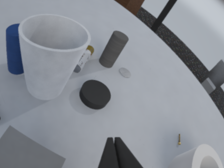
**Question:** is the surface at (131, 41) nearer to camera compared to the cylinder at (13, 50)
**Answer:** No.

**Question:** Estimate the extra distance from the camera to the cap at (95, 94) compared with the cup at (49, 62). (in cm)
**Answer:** 8.1

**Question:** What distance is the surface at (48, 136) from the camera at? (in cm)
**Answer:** 14.1

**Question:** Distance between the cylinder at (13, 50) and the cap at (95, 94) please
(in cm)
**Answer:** 12.0

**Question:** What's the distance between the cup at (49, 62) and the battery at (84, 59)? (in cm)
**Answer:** 11.5

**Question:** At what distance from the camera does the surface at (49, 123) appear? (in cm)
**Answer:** 15.1

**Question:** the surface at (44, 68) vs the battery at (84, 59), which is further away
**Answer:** battery at (84, 59)

